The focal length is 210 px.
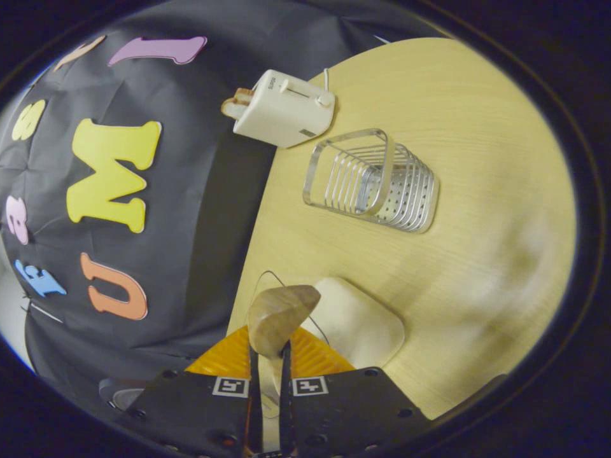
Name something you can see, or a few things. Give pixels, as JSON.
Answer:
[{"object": "glass tray", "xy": [357, 321]}, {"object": "chopstick holder", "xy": [373, 181]}, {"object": "wooden spoon", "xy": [277, 321]}, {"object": "worktop", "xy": [471, 191]}]

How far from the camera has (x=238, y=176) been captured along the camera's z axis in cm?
53.0

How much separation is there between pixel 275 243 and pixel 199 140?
370 millimetres

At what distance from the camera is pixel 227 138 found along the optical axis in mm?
465

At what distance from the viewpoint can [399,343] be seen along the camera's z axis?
175 mm

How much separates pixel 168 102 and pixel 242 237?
516 mm

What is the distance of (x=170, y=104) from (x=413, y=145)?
550 mm

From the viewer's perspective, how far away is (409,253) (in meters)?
0.212

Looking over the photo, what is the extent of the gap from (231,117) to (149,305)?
77.1 centimetres

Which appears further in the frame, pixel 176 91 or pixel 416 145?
pixel 176 91

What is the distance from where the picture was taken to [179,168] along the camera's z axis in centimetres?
44.3

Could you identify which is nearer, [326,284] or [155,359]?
[326,284]

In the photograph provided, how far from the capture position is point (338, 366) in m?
0.074

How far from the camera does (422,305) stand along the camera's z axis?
179 millimetres

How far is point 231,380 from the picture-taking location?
0.174ft

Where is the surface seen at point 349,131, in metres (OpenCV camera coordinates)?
(0.089, -0.205, 0.336)

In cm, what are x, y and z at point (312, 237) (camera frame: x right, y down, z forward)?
(1.3, 1.8, 38.1)

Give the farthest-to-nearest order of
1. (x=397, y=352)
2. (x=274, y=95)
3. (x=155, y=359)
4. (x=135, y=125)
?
1. (x=155, y=359)
2. (x=135, y=125)
3. (x=274, y=95)
4. (x=397, y=352)
